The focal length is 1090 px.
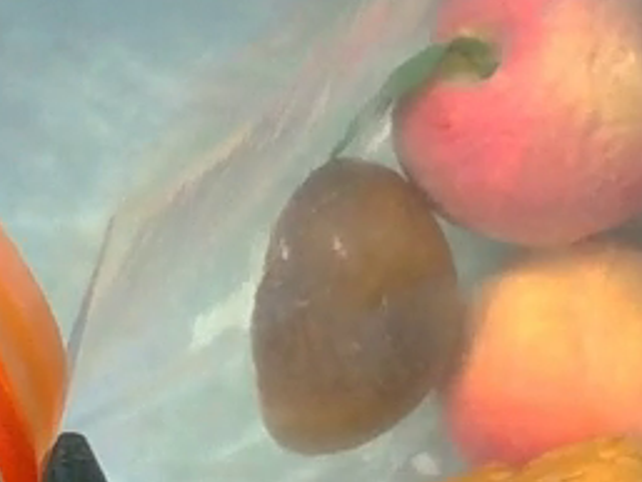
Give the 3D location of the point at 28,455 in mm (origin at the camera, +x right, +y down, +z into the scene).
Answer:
(-29, 21, 105)

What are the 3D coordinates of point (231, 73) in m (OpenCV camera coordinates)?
(-0.033, -0.060, 0.395)

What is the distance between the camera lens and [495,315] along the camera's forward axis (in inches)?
11.35

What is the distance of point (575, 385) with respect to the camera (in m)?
0.283

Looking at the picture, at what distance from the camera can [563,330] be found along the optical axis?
284mm

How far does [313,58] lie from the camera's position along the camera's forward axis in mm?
390

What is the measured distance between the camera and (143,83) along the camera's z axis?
0.397 meters

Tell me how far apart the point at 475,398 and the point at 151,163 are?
0.530 ft

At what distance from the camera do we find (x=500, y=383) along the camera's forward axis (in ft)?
0.940

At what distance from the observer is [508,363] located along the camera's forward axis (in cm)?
28.6

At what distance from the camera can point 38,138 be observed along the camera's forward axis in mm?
405

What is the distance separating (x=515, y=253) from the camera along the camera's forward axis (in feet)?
0.947

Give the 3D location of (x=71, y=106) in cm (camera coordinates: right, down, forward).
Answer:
(-9.4, -5.1, 40.2)
